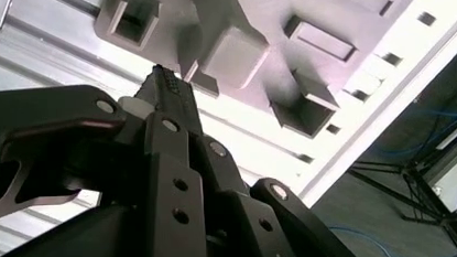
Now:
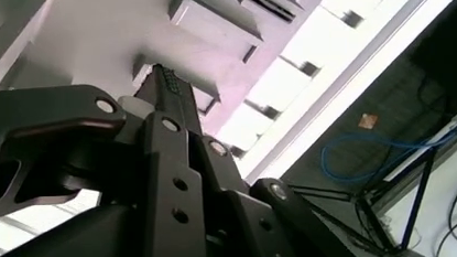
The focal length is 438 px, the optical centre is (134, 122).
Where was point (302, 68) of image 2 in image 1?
[422, 20]
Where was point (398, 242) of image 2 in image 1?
[454, 207]
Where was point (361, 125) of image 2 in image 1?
hidden
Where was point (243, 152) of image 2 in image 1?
[368, 95]
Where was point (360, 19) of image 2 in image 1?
out of view
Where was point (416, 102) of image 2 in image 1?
out of view
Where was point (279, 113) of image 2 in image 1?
[400, 59]
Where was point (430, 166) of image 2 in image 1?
out of view
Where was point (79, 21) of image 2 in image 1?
out of view
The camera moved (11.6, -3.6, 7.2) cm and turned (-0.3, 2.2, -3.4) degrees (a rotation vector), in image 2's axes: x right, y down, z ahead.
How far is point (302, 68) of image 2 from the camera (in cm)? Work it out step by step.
Match in image 1: (422, 20)
Lens distortion: too large to triangulate
Depth by eye ≈ 29.0 cm
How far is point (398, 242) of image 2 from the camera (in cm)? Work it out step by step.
Match in image 1: (454, 207)
Lens distortion: too large to triangulate
Depth by eye ≈ 124.7 cm
